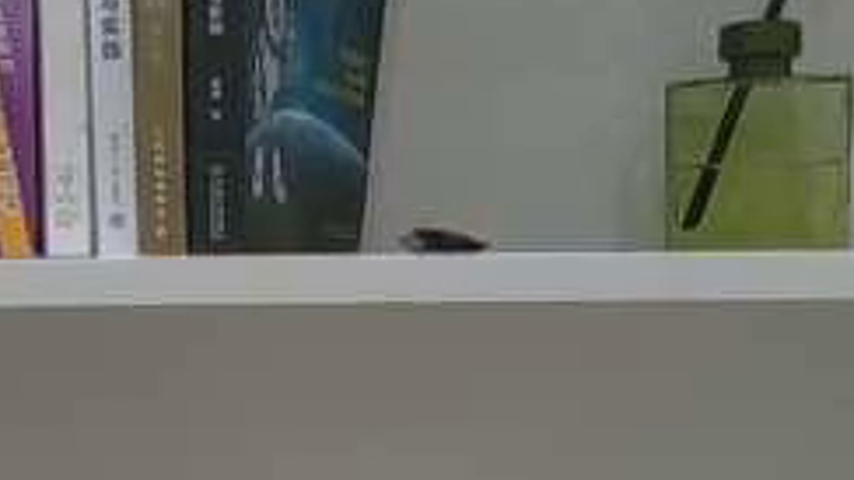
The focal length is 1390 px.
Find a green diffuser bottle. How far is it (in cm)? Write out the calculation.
Location: (764, 131)
Opposite edges: (666, 133), (848, 133)
Apparent size = 848 - 666 = 182 px
Actual size ≈ 8.6 cm
Distance from the camera = focal length × actual size / apparent size = 1390 × 8.6 / 182 = 65.7 cm
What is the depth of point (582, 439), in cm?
76.8
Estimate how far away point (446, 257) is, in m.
0.496
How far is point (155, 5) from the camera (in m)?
0.554
